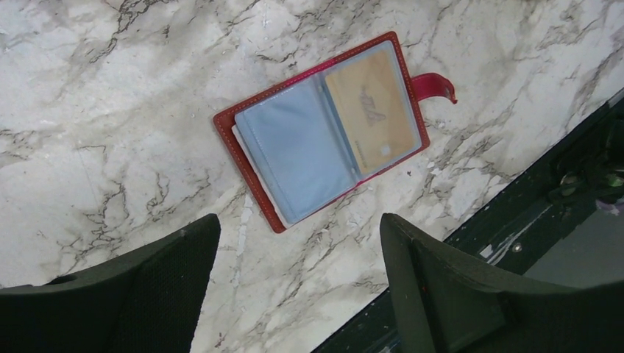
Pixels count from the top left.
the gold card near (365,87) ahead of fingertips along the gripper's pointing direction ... 13.2 cm
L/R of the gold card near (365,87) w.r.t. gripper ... right
